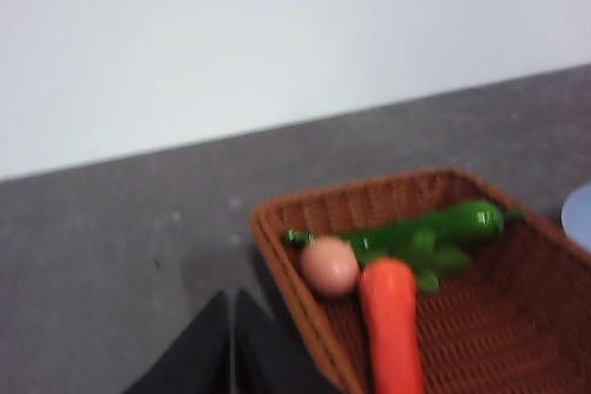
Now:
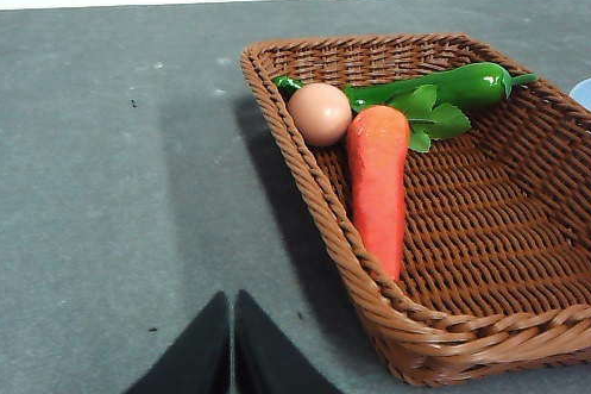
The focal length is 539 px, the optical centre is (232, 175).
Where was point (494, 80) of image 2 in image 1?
[486, 219]
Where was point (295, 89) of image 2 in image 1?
[304, 244]
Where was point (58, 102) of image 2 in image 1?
[89, 272]
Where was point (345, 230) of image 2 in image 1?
out of view
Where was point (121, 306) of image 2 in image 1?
out of view
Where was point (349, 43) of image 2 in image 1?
[347, 191]
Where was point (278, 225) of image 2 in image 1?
hidden
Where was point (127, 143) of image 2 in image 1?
[156, 310]
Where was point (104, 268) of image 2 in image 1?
out of view
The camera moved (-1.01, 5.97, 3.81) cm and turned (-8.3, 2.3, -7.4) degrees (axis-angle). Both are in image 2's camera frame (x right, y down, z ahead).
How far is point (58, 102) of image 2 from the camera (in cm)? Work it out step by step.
Same point in image 1: (89, 272)
Lens distortion: small
With the camera's turn undone = (89, 272) rotated by (8.3, -2.3, 7.4) degrees = (61, 173)
Parallax in y = 173 - 102 = 71 px
Pixels from centre = 173 - 175 = -2 px
Depth = (focal length * move down - pixels from centre * move ahead) / parallax = (539 * 5.97 - (-2) * 3.81) / 71 = (3217.83 - (-7.62)) / 71 = 3225.45 / 71 = 45.4 cm
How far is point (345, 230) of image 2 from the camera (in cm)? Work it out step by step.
Same point in image 1: out of view, so can't triangulate
Depth: about 23.0 cm
